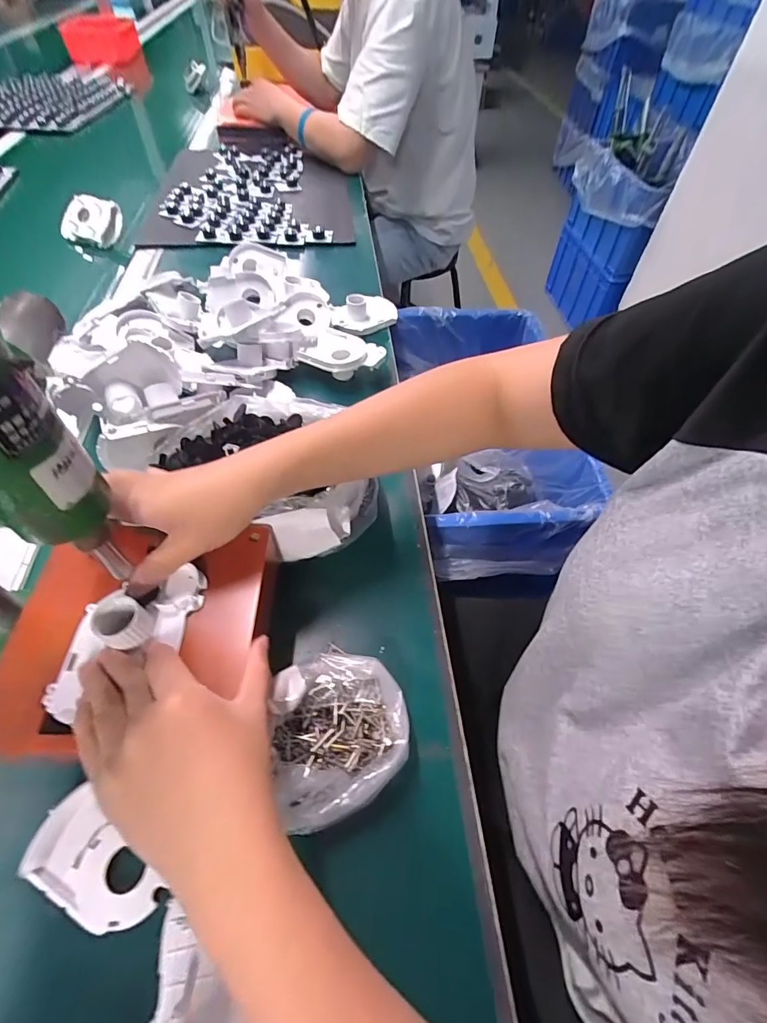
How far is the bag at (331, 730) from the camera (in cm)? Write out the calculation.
Endpoints: (332, 649), (332, 826)
True size ≈ 12.2 cm
Size in the image = 826 - 649 = 177 px
Focal length ≈ 450 px
Depth = focal length · true size / size in the image = 450 · 12.2 / 177 = 31.0 cm
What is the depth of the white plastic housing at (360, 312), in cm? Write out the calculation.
Endpoints: (331, 311), (397, 319)
True size ≈ 9.0 cm
Size in the image = √((397 - 331)² + (319 - 311)²) = 66 px
Depth = focal length · true size / size in the image = 450 · 9.0 / 66 = 61.4 cm
